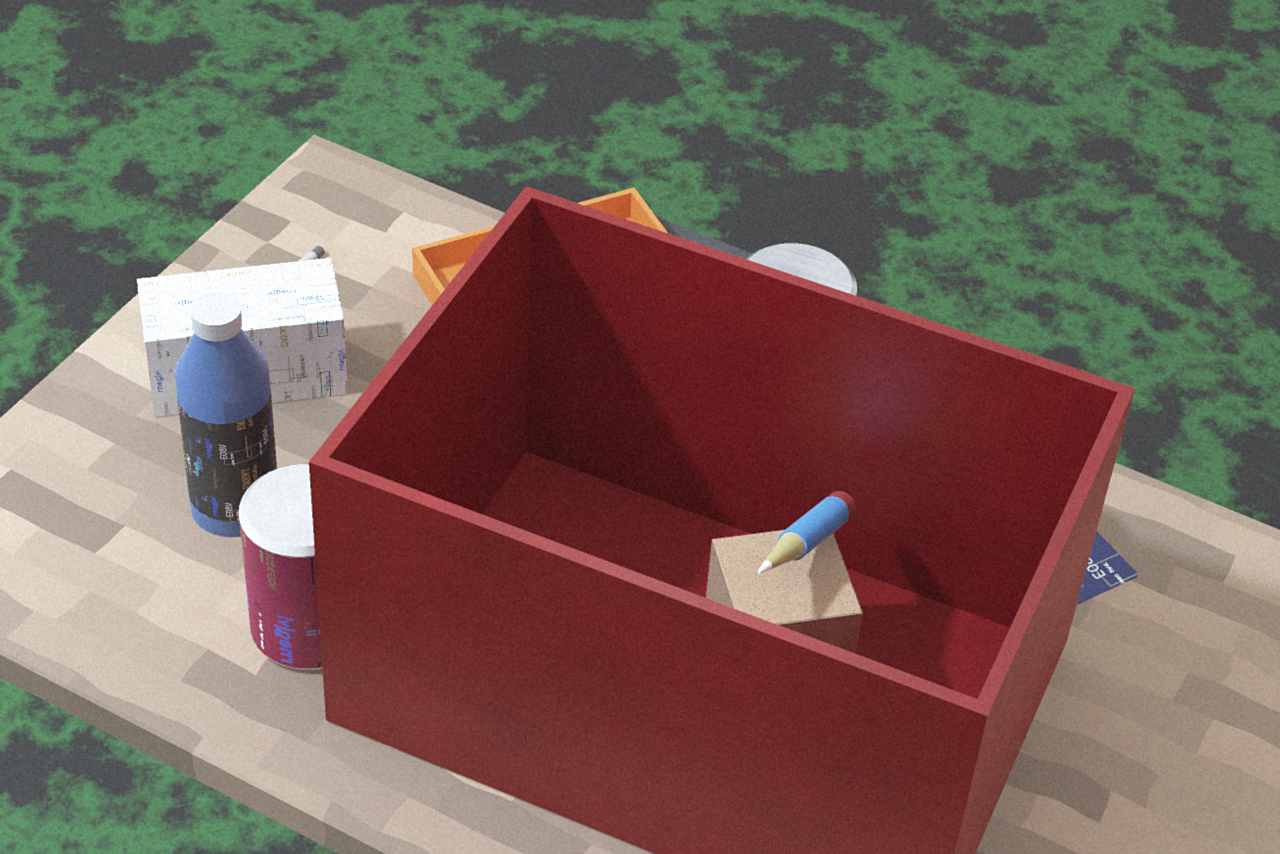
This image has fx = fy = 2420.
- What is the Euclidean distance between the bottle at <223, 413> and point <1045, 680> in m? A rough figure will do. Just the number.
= 0.5
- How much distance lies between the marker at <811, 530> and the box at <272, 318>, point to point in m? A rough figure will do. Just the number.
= 0.4
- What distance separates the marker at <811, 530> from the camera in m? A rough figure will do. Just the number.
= 1.4
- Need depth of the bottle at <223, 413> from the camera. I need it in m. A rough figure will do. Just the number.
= 1.5
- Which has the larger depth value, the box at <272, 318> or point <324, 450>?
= box at <272, 318>
